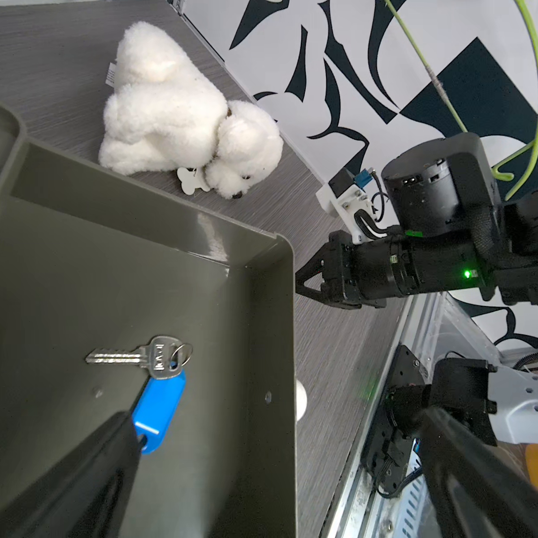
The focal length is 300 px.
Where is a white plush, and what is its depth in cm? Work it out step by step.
Position in the image: (173, 126)
Edges: (113, 93), (278, 131)
Apparent span = √((278 - 113)² + (131 - 93)²) = 169 px
Actual span ≈ 20.1 cm
Distance from the camera = focal length × actual span / apparent span = 300 × 20.1 / 169 = 35.7 cm
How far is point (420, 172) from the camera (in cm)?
20.0
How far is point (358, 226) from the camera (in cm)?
31.0
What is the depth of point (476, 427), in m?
0.340
